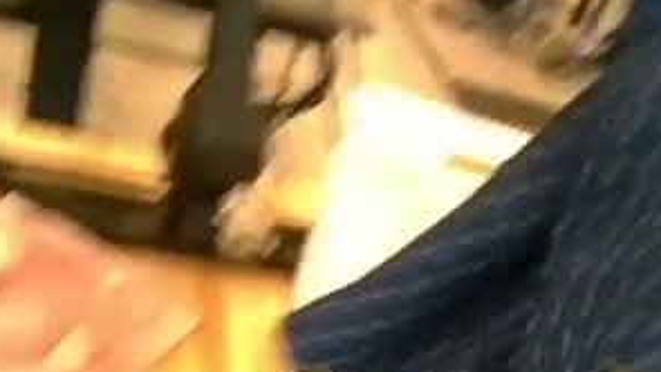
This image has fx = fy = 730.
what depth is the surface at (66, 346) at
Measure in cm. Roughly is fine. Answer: The estimated depth of the surface at (66, 346) from the camera is 51 centimeters.
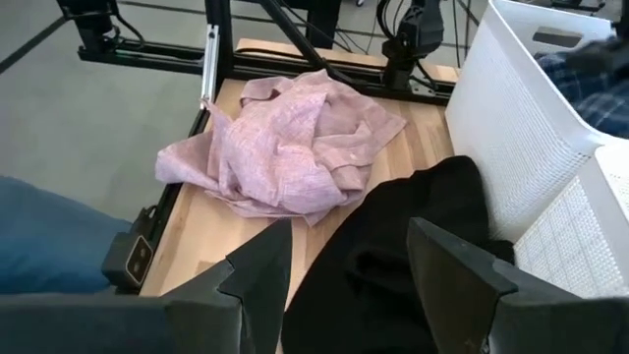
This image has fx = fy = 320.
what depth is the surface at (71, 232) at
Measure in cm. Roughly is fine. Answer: The estimated depth of the surface at (71, 232) from the camera is 63 centimeters.
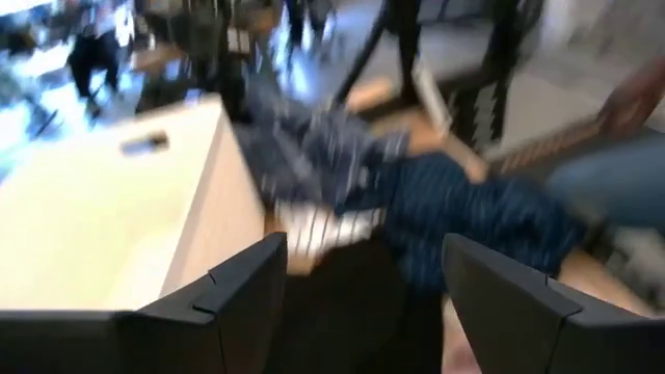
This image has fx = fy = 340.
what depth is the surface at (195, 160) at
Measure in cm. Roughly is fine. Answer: The estimated depth of the surface at (195, 160) from the camera is 54 centimeters.
